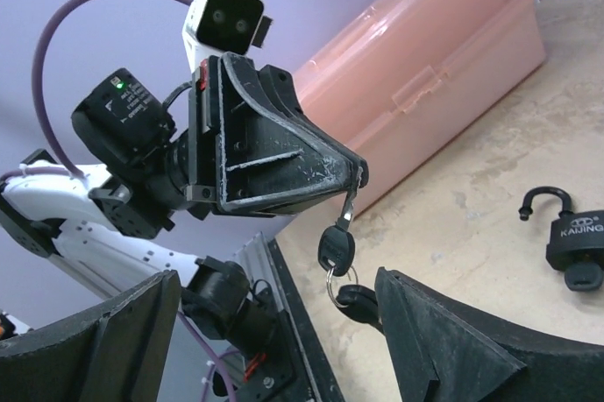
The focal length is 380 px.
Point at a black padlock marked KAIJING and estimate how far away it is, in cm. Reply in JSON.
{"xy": [579, 236], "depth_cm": 32.7}
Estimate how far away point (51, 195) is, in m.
0.417
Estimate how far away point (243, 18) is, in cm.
26.3
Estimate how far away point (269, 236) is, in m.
0.807
